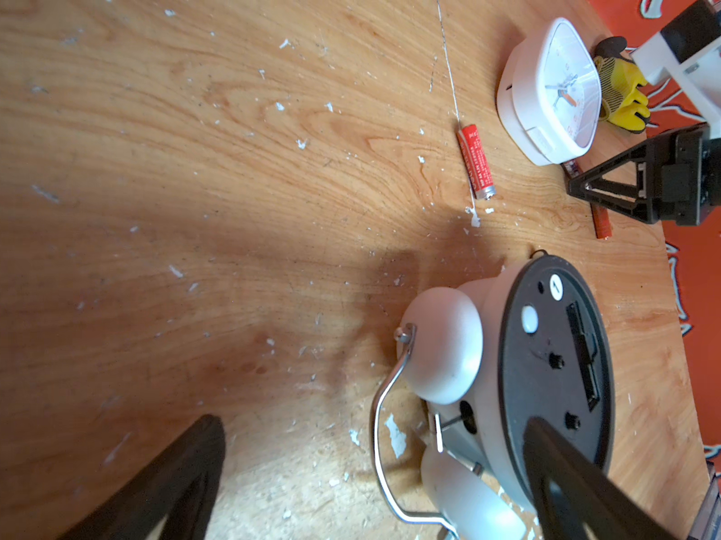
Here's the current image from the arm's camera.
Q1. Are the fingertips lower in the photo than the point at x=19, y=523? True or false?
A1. False.

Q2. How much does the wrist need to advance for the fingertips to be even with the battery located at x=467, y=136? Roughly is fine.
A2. 16 cm.

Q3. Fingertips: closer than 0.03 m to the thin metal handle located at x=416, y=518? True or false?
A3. False.

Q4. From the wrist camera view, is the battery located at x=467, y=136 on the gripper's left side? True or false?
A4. False.

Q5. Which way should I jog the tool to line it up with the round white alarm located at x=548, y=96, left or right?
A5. Right.

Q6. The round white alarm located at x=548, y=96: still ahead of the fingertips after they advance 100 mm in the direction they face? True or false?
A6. True.

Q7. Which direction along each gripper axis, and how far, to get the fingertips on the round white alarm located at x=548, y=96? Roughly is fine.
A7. Right by 13 cm, up by 9 cm, forward by 21 cm.

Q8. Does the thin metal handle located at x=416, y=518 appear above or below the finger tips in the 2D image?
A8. Below.

